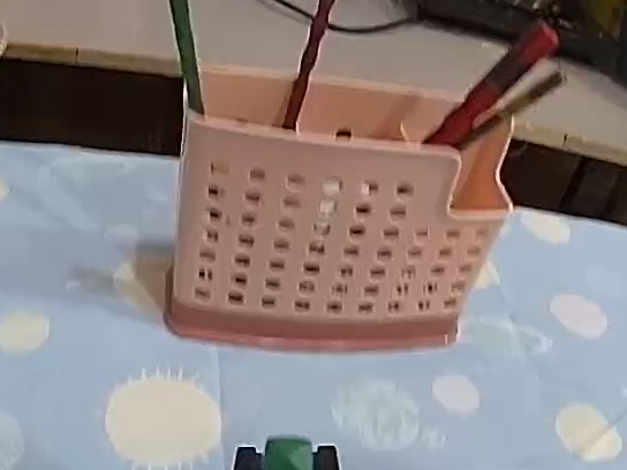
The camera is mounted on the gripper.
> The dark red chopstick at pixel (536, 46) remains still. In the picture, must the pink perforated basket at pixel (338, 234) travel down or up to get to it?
up
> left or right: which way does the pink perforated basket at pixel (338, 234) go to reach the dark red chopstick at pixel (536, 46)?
right
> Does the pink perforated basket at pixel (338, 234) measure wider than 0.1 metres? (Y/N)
Y
